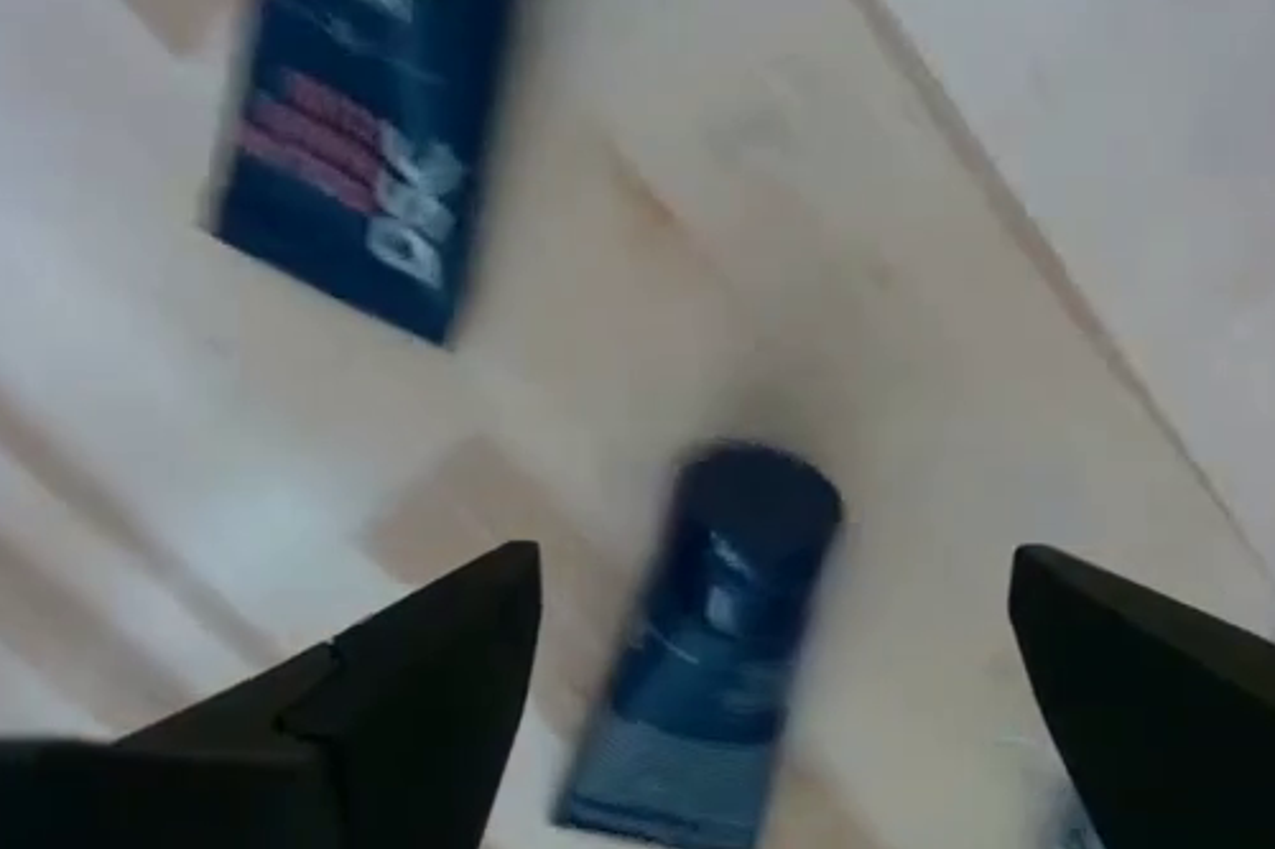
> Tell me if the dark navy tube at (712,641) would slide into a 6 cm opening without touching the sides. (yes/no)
Yes
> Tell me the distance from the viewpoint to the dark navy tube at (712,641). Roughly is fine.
Roughly 14 cm
